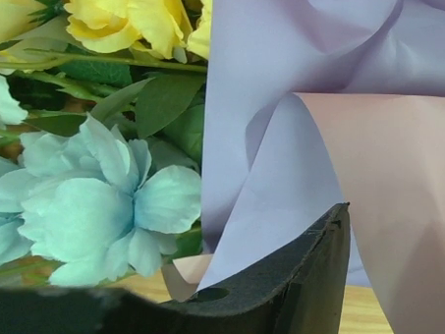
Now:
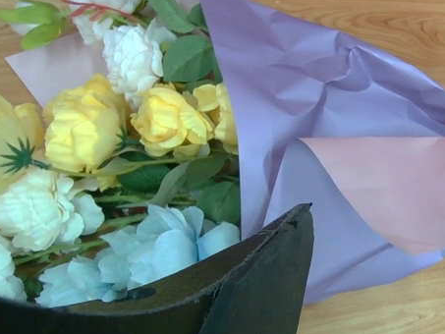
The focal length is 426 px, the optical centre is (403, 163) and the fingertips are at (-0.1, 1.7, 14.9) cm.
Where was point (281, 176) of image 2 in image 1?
[264, 150]
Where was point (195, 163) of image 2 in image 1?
[157, 83]
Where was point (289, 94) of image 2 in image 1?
[332, 3]
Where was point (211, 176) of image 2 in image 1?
[177, 107]
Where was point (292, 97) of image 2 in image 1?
[335, 11]
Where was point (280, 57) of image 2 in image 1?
out of view
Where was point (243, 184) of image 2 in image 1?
[207, 151]
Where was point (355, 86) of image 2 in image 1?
out of view
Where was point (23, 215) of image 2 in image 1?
out of view
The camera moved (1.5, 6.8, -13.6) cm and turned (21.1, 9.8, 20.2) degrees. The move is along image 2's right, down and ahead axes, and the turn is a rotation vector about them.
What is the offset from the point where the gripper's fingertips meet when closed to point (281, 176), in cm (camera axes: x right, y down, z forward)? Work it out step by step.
In image 1: (264, 150)
Lens distortion: small
With the camera's turn undone = (264, 150) rotated by (-21.1, -9.8, -20.2) degrees = (198, 389)
Shift in y = 389 - 176 = 213 px
Pixels from centre = 389 - 163 = 226 px
Depth = (focal length * move down - pixels from centre * move ahead) / shift = (426 * 6.8 - 226 * (-13.6)) / 213 = (2896.8 - (-3073.6)) / 213 = 5970.4 / 213 = 28.0 cm
Right of the camera = (x - centre x) * depth / focal length = (281 - 403) * 28.0 / 426 = -8.0 cm
Down from the camera = (y - centre y) * depth / focal length = (176 - 163) * 28.0 / 426 = 0.9 cm
Offset = (right, down, depth) - fingertips = (-8.0, 0.9, 28.0) - (-0.1, 1.7, 14.9) = (-7.9, -0.8, 13.1) cm
Is that point where the fingertips would close? no
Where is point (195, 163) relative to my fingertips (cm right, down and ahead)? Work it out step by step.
In image 1: (157, 83)
Lens distortion: small
With the camera's turn undone = (157, 83) rotated by (-21.1, -9.8, -20.2) degrees = (51, 360)
Shift in y = 360 - 163 = 197 px
Pixels from centre = 360 - 163 = 197 px
Depth = (focal length * move down - pixels from centre * move ahead) / shift = (426 * 6.8 - 197 * (-13.6)) / 197 = (2896.8 - (-2679.2)) / 197 = 5576 / 197 = 28.3 cm
Right of the camera = (x - centre x) * depth / focal length = (195 - 403) * 28.3 / 426 = -13.8 cm
Down from the camera = (y - centre y) * depth / focal length = (163 - 163) * 28.3 / 426 = 0.0 cm
Offset = (right, down, depth) - fingertips = (-13.8, 0.0, 28.3) - (-0.1, 1.7, 14.9) = (-13.7, -1.7, 13.4) cm
Is that point where the fingertips would close? no
